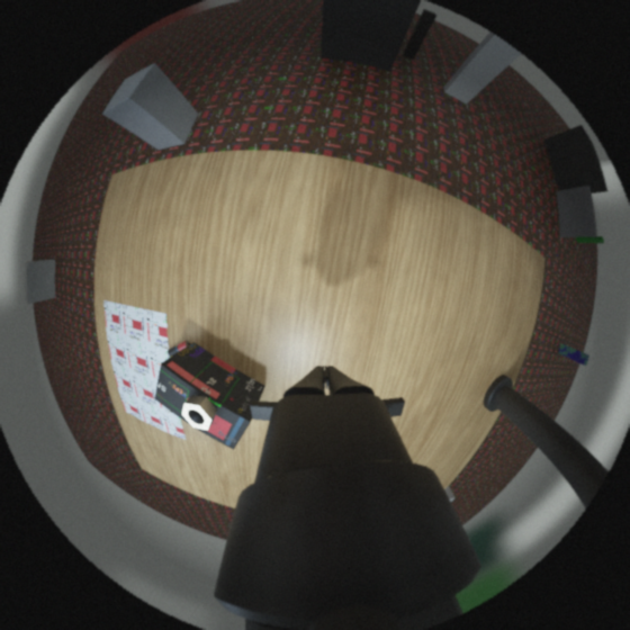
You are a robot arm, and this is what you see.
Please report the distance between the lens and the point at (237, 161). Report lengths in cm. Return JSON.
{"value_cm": 24.1}
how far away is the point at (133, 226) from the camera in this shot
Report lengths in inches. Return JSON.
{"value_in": 10.0}
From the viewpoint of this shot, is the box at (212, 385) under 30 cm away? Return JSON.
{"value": true}
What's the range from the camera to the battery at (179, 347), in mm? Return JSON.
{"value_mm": 286}
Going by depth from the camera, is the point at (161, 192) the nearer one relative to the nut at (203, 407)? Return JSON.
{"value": false}
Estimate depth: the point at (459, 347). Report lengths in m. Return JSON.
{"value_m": 0.301}
